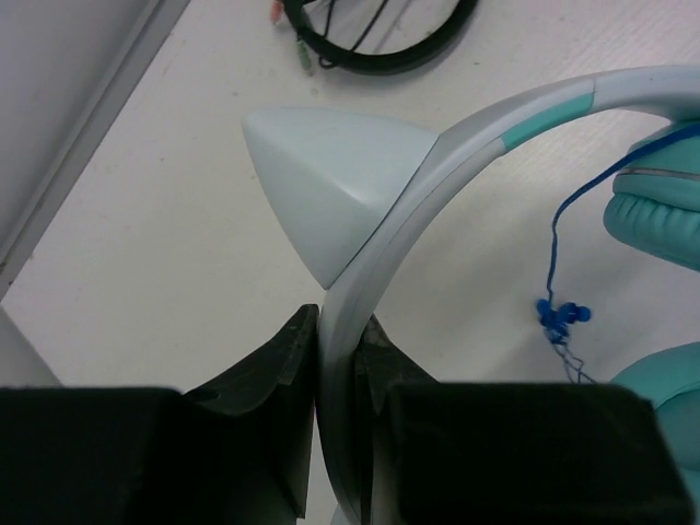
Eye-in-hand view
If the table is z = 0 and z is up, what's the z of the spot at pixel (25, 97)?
Measured up from the table, the spot at pixel (25, 97) is at 2.9 cm.
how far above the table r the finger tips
The tool tip's height over the table is 23.0 cm.
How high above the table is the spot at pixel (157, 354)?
The spot at pixel (157, 354) is 0.0 cm above the table.
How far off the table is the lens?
The lens's height over the table is 36.8 cm.
